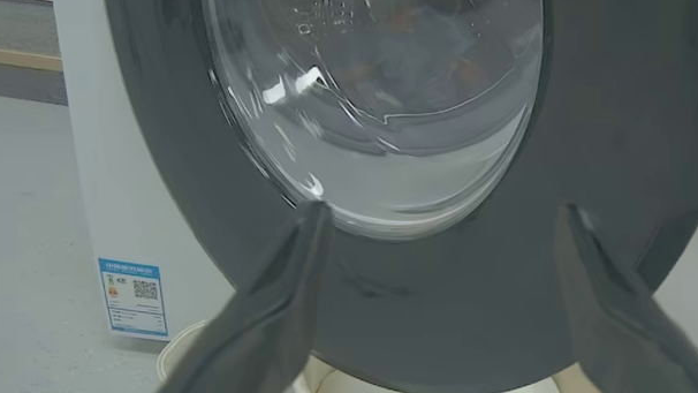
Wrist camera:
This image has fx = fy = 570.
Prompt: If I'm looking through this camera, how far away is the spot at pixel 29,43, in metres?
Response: 1.301 m.

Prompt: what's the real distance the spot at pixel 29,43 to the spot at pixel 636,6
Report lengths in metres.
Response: 1.369 m.

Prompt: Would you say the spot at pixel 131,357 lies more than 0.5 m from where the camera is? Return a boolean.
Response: True

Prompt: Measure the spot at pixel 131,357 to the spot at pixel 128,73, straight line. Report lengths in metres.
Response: 0.382 m.

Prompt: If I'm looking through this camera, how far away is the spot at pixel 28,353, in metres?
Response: 0.742 m.

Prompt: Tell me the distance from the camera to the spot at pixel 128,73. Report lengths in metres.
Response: 0.505 m.

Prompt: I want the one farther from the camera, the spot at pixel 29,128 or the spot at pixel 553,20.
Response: The spot at pixel 29,128.

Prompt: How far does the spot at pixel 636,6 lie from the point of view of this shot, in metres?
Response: 0.209 m.

